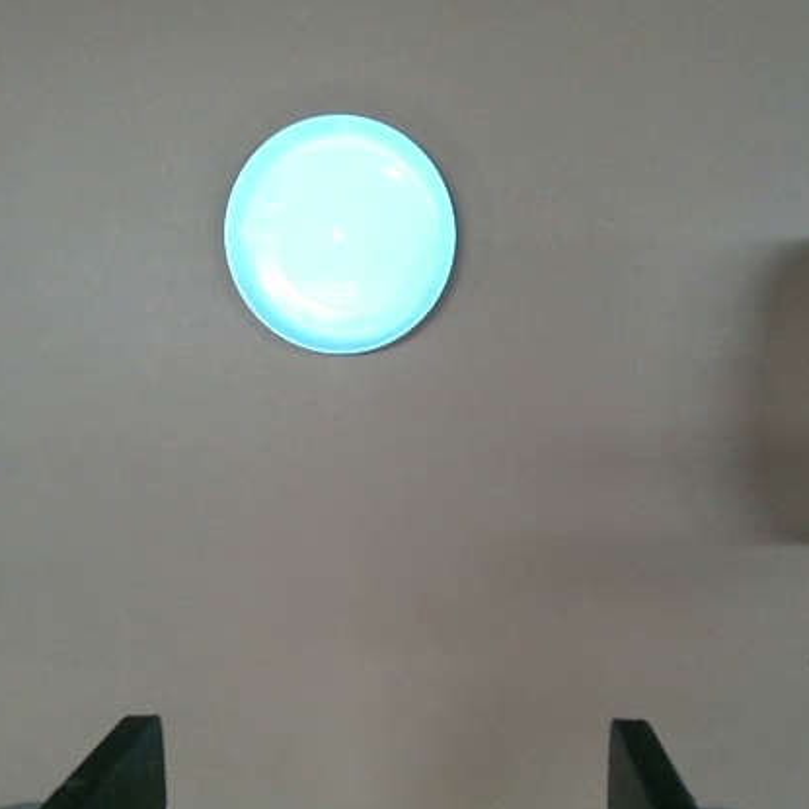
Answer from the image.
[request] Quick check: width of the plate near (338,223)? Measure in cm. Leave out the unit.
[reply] 18.5
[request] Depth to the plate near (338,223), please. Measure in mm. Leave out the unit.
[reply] 613
